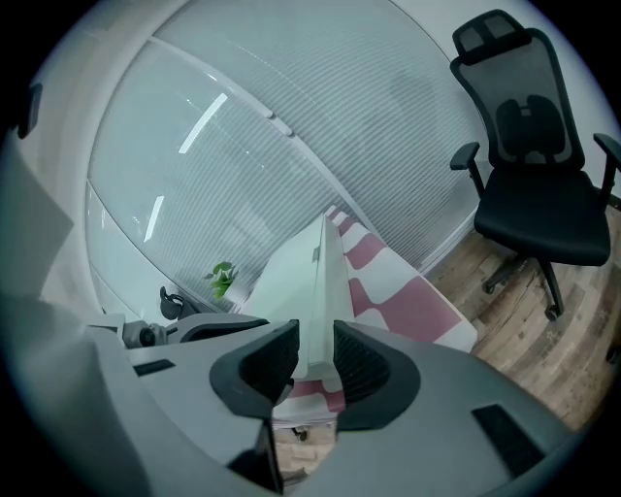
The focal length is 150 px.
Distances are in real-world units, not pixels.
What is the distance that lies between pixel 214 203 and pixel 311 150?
487mm

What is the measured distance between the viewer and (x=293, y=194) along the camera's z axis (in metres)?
0.606

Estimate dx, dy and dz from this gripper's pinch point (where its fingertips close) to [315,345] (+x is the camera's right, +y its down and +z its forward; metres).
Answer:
(0.011, 0.036, 0.013)

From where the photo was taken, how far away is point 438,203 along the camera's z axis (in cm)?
63.4

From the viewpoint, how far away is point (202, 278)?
76.1cm

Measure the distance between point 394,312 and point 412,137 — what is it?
780 mm

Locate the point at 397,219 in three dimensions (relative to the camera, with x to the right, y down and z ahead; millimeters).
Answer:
(434, -143, 668)

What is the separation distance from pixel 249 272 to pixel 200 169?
0.566 m

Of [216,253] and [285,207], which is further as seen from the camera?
[216,253]

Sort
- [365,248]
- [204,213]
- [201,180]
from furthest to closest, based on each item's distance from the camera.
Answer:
[204,213]
[201,180]
[365,248]

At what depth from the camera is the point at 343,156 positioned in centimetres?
53.9

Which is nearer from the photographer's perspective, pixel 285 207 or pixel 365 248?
pixel 365 248

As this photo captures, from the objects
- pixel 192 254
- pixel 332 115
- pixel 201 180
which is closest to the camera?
pixel 332 115

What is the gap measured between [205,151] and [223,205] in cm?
25.9

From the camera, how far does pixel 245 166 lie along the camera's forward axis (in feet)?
1.771

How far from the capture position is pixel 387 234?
27.60 inches

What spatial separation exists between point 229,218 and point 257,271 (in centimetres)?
30.6

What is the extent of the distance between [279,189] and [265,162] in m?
0.130

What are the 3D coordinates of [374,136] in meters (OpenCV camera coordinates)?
(0.266, -0.473, 0.502)

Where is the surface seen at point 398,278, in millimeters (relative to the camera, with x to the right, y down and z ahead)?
(105, 36, 159)

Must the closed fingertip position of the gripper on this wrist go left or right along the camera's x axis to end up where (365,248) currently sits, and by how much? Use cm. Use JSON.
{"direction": "right", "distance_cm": 10.0}

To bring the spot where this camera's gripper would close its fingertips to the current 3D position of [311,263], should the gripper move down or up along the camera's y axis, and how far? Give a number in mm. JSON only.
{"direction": "up", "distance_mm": 31}

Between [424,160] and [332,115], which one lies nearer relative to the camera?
[332,115]

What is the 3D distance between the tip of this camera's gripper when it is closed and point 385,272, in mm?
129

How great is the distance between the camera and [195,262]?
713 millimetres

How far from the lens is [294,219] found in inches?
25.73

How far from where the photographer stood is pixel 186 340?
0.100 meters
